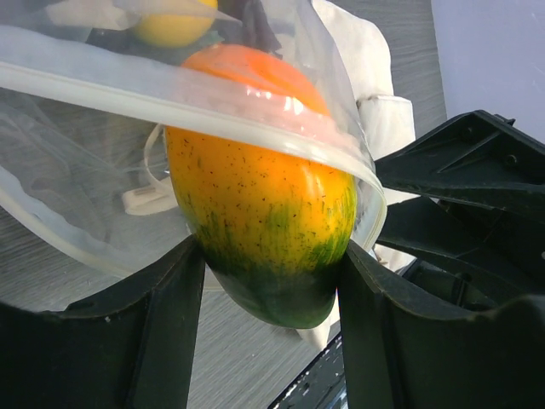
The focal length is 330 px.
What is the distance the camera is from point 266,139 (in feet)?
0.281

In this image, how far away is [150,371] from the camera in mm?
79

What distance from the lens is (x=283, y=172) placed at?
0.091 meters

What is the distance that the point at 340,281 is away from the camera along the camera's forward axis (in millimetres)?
124

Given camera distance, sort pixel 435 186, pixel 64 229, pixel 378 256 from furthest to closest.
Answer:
pixel 378 256
pixel 64 229
pixel 435 186

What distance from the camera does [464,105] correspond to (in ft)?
2.112

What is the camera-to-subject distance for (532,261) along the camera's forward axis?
19.3cm

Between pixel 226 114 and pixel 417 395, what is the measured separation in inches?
2.96

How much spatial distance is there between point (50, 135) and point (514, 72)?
69.6cm

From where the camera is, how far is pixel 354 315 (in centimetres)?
10.2

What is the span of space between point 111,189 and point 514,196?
23.5cm

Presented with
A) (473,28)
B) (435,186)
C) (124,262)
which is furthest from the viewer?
(473,28)

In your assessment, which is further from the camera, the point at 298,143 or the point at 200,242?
the point at 200,242

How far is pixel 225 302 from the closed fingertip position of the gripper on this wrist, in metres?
0.152

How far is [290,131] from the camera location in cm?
8.9

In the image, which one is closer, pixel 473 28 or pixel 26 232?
pixel 26 232

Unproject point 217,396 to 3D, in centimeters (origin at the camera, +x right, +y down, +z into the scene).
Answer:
(-4.6, 15.9, 27.6)

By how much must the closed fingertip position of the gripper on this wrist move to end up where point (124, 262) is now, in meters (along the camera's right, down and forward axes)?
(-0.099, 0.021, 0.076)

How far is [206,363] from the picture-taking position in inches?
10.61

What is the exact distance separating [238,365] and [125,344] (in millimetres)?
252

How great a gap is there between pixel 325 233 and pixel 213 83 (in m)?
0.054

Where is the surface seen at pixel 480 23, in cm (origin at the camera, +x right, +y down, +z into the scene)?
(36.4, -31.9, 57.7)

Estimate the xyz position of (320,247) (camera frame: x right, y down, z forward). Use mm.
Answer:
(15, 13, 105)

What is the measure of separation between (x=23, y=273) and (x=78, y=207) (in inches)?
1.86

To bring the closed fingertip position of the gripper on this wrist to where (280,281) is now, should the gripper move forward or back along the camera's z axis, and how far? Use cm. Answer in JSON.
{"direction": "back", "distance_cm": 4.0}

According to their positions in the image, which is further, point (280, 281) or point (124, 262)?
point (124, 262)

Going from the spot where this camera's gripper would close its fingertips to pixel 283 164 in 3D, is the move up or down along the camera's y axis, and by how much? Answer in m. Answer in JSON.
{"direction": "up", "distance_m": 0.028}
